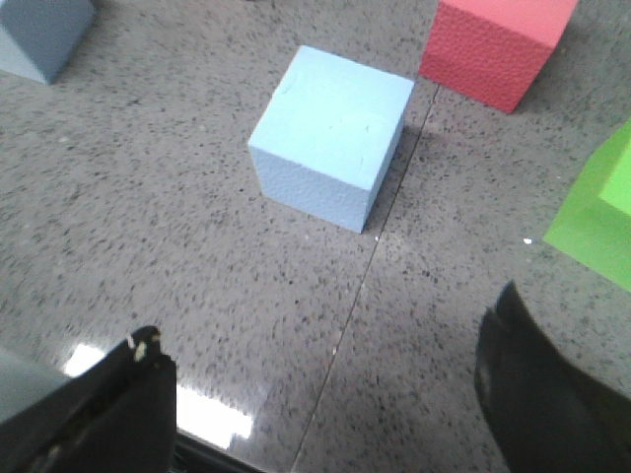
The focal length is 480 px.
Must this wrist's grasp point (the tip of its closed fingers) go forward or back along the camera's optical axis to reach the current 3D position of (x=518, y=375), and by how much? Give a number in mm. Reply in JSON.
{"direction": "back", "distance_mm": 23}

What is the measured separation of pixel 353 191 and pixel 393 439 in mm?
117

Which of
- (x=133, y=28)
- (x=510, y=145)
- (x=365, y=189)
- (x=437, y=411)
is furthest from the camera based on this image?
(x=133, y=28)

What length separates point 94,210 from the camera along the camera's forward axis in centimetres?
26.8

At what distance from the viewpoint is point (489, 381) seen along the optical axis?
107 mm

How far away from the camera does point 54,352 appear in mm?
245

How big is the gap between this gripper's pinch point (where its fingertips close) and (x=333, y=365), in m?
0.128

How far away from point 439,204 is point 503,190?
0.119ft

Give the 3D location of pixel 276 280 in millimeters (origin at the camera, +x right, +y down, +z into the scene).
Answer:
(-19, 29, 254)

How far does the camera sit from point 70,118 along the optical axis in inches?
11.39

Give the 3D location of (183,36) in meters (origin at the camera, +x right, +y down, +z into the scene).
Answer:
(-0.081, -0.119, 0.310)

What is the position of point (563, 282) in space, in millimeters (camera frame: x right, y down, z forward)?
(128, 29, 250)

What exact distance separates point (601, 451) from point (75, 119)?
11.82 inches

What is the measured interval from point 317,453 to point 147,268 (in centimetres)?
12.6

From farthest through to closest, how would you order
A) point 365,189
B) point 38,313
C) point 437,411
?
1. point 38,313
2. point 437,411
3. point 365,189

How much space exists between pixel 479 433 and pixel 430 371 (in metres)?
0.034

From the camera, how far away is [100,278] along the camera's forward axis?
0.256 meters

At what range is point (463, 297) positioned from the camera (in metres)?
0.249

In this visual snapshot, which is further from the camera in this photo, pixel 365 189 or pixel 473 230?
pixel 473 230

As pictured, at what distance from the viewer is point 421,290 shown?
0.250 m

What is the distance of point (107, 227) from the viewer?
26.5 centimetres

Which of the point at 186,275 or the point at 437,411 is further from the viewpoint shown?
the point at 186,275

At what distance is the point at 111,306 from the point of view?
0.251 meters

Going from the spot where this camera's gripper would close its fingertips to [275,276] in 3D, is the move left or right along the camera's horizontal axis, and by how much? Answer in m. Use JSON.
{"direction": "left", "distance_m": 0.022}

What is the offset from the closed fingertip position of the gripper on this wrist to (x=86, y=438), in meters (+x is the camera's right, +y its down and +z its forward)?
(-0.039, 0.002, -0.039)

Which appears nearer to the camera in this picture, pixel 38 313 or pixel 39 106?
pixel 38 313

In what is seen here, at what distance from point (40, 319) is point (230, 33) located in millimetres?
199
